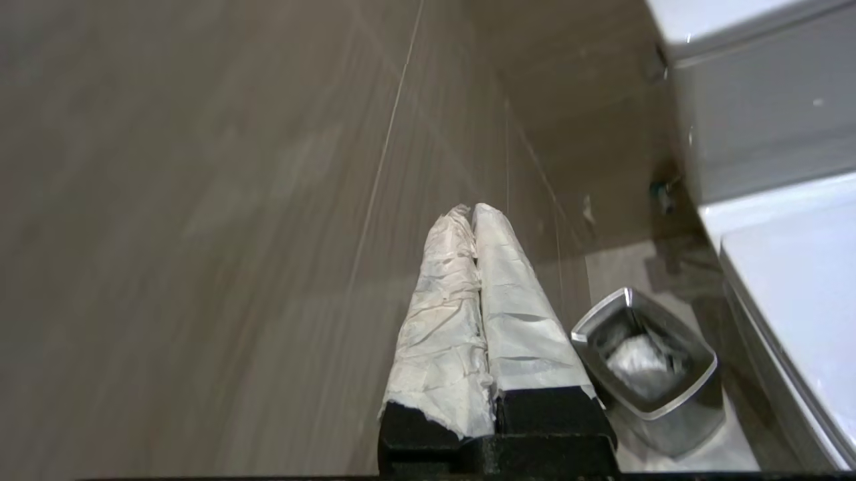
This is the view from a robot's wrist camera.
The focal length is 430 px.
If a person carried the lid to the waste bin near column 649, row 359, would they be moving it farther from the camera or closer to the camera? farther
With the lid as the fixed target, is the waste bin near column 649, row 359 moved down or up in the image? up
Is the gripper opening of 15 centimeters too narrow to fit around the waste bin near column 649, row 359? yes
